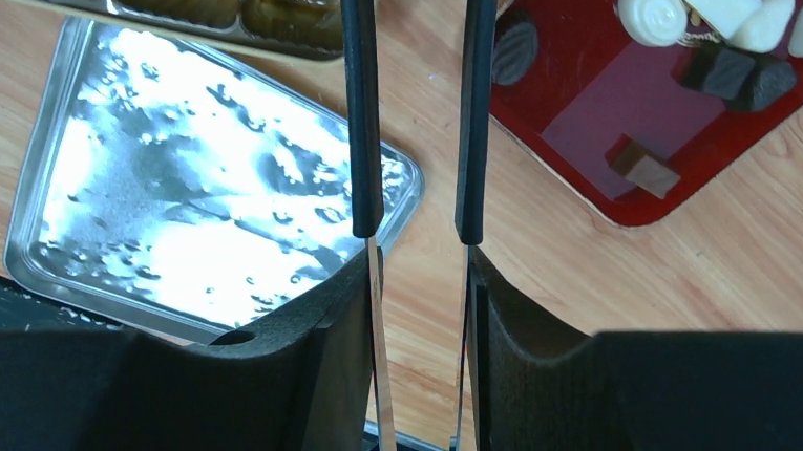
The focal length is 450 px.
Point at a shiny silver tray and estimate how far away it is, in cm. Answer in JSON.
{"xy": [180, 228], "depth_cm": 26.4}
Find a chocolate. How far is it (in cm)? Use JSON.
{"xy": [717, 72], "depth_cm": 23.5}
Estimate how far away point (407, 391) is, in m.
0.366
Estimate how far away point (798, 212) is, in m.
0.316
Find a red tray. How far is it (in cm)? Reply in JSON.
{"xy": [596, 97], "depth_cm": 25.2}
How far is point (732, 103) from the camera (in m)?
0.257
